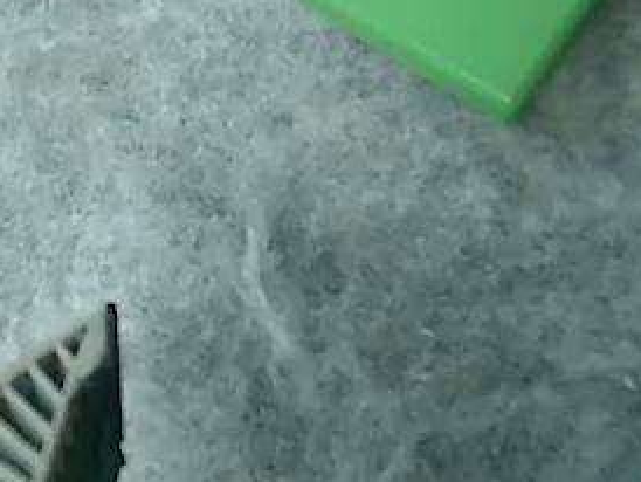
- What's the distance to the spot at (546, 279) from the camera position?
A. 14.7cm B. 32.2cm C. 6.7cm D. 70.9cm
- A
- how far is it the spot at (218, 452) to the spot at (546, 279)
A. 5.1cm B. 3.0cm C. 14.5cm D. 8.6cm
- A
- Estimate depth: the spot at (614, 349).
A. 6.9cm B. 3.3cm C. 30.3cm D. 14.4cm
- D
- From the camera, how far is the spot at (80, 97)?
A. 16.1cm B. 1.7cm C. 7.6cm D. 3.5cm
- A
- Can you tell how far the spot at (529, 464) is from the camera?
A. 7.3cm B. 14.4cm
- B
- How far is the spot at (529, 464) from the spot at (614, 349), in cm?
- 1.9cm
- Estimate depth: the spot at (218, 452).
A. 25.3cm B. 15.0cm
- B
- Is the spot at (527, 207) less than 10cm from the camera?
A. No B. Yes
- A
